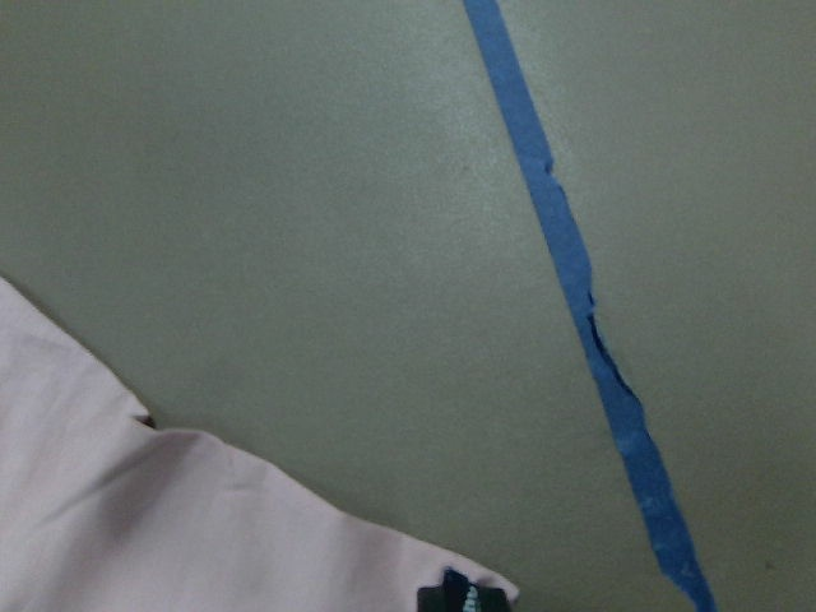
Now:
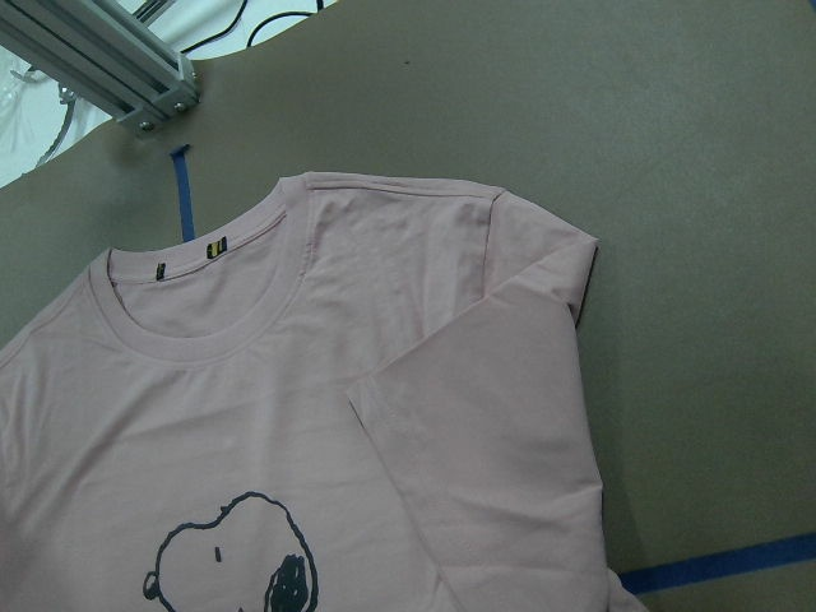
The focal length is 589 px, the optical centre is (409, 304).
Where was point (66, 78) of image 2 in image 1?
out of view
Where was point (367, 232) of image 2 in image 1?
out of view
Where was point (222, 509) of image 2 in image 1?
out of view
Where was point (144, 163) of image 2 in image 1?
out of view
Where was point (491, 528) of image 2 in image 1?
out of view
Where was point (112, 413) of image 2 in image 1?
out of view
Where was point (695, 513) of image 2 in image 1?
out of view
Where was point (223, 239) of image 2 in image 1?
out of view
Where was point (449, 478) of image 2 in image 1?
out of view
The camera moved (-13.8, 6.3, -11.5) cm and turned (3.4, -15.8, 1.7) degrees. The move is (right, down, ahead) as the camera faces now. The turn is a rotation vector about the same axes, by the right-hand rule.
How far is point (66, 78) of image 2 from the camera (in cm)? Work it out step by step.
In image 1: out of view, so can't triangulate
Estimated depth ≈ 39.5 cm
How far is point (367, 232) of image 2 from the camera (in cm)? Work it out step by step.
In image 1: out of view, so can't triangulate
Estimated depth ≈ 36.5 cm
